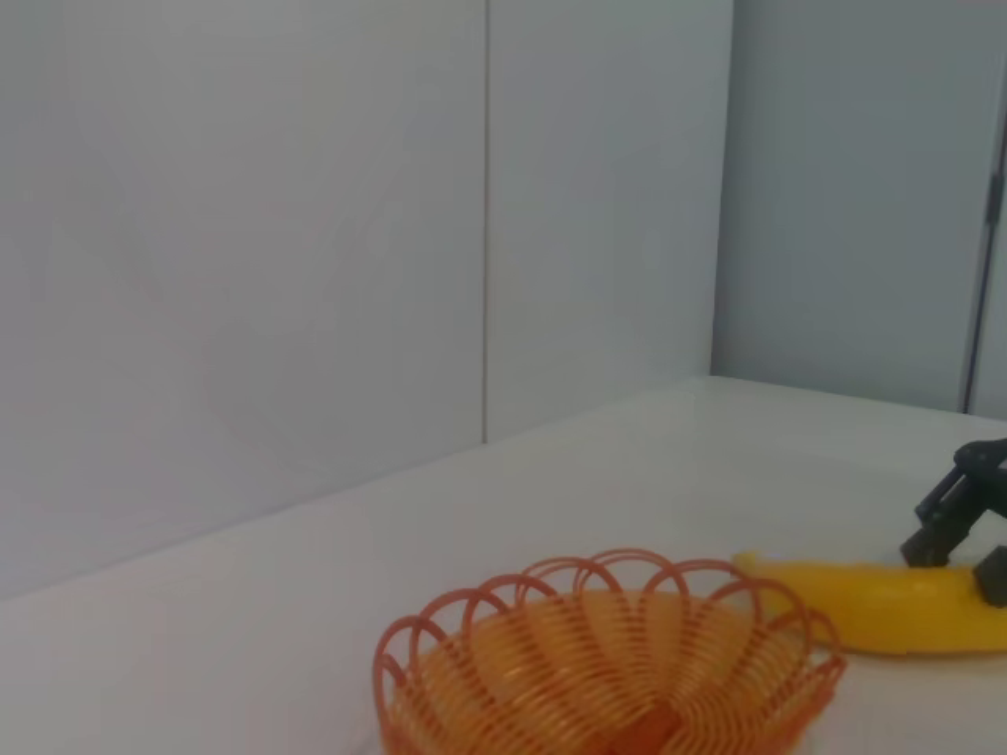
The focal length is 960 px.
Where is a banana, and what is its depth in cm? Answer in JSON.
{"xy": [886, 609], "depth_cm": 42.0}
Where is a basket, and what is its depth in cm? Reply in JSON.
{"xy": [600, 667], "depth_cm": 36.1}
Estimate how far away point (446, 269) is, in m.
0.643
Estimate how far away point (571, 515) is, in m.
0.579
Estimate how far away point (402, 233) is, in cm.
60.4
